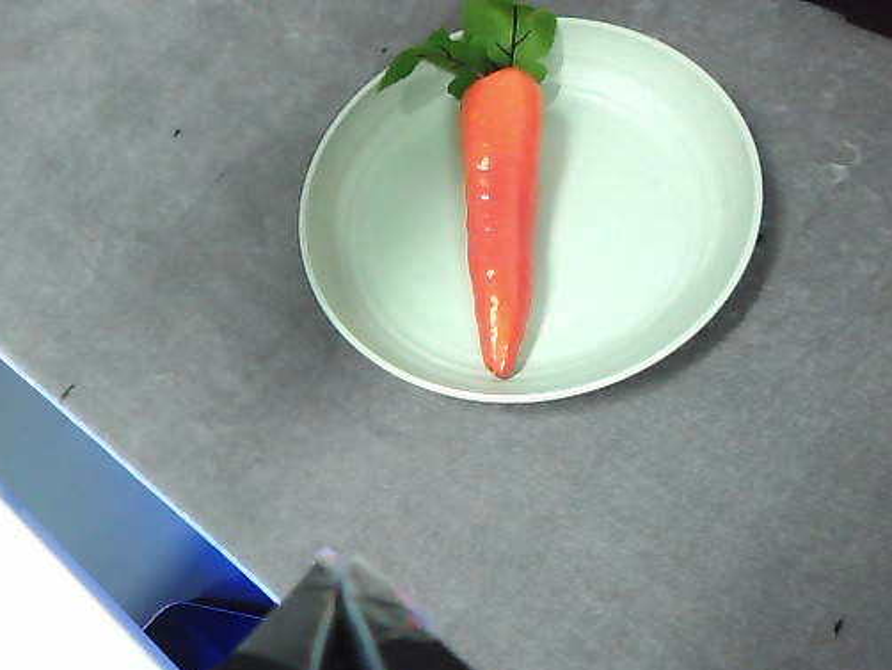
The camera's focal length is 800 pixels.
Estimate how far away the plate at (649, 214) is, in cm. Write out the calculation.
Real size ~ 19.7 cm
Edges: (314, 288), (753, 147)
Size in pixels = sqrt((753 - 314)**2 + (288 - 147)**2) = 461 px
Depth = focal length * real size / size in pixels = 800 * 19.7 / 461 = 34.2 cm
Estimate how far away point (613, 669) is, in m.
0.306
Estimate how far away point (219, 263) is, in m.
0.410
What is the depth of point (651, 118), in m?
0.375
